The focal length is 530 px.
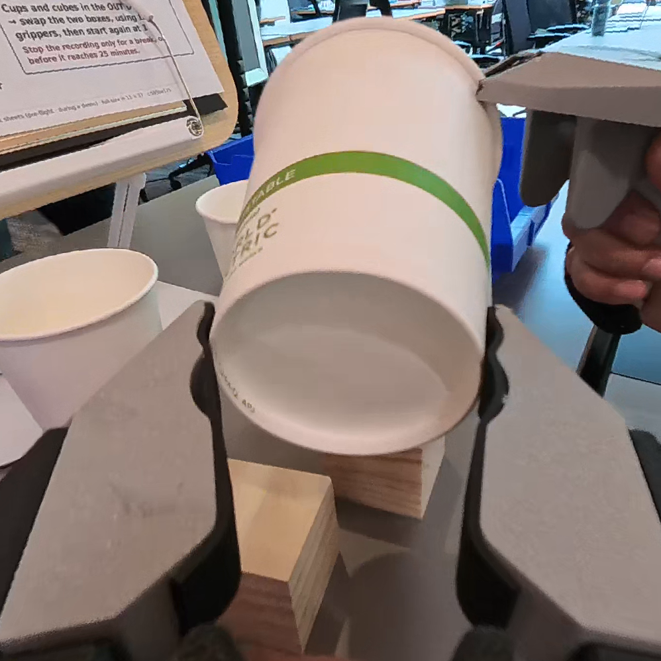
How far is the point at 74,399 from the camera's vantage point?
0.836 ft

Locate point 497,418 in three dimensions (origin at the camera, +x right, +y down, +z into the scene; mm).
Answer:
(29, 15, 90)

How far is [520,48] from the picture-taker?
3.348 m

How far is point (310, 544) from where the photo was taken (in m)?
0.204

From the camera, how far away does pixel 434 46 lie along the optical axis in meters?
0.163

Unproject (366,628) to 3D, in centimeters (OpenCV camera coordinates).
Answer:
(1.6, 12.5, 21.7)

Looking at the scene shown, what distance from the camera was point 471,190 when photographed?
134 mm

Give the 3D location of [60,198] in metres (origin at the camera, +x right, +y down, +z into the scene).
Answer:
(-0.154, -0.075, 0.319)

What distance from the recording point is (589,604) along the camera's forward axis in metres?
0.061

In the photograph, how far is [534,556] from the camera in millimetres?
67

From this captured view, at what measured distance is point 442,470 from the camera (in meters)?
0.288

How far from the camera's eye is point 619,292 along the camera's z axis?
241 millimetres
